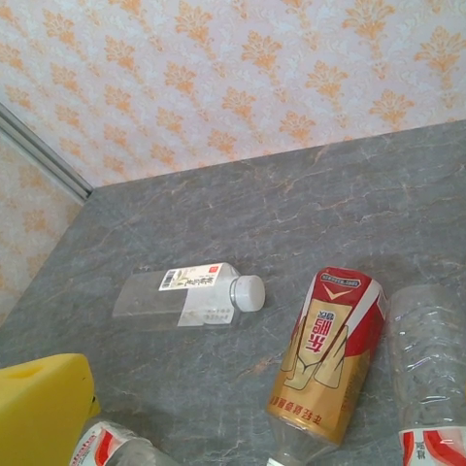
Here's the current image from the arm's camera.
**Question:** To drag the orange-brown label at pixel [331, 355] toward the middle of the image, which side of it do you hold, left or right?
A) right B) left
**Answer:** B

**Question:** Dragging the mouse pointer from the orange-brown label at pixel [331, 355] to the white label at pixel [197, 278] in this image, which way would it move, left or right?
A) right B) left
**Answer:** B

**Question:** If a rail moved the gripper sideways until it reached the red-and-white label at pixel [442, 448], would it carry the gripper left or right in the camera image?
A) right B) left
**Answer:** A

**Question:** Starting your eye at the red-and-white label at pixel [442, 448] in the image and moving it to the white label at pixel [197, 278], does your gaze move right or left?
A) right B) left
**Answer:** B

**Question:** Does `assert z(the white label at pixel [197, 278]) <= z(the red-and-white label at pixel [442, 448])` pass, with z the distance along the camera's optical axis?
A) no B) yes
**Answer:** A

